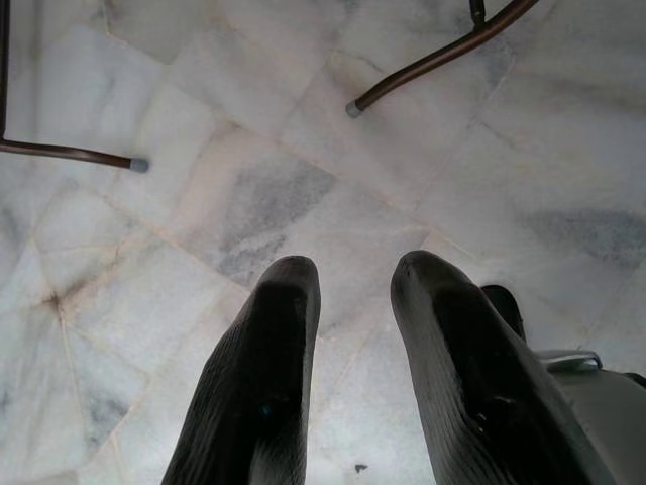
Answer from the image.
closest to lens, the spot at column 371, row 377 or the spot at column 94, row 183:
spot at column 371, row 377
the spot at column 143, row 289 vs the spot at column 629, row 288 closest:
spot at column 629, row 288
3D dist the spot at column 94, row 183 to the spot at column 114, row 402 (cm):
43.8
the spot at column 114, row 402 depth (cm):
77.5
